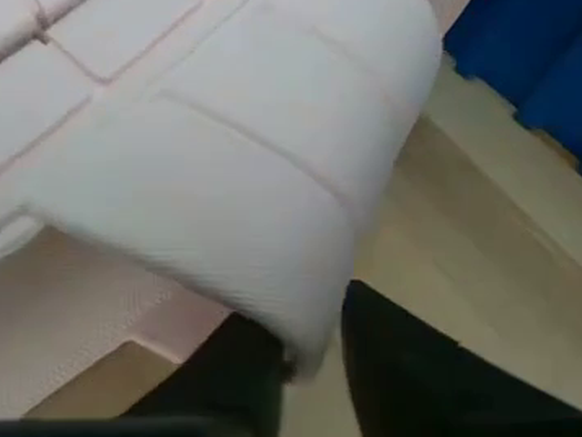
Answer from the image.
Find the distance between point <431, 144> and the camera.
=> 20.3 centimetres, roughly.
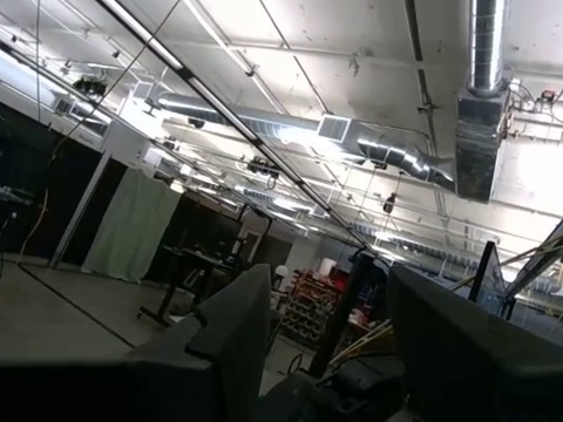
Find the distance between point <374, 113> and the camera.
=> 335.4 centimetres, roughly.
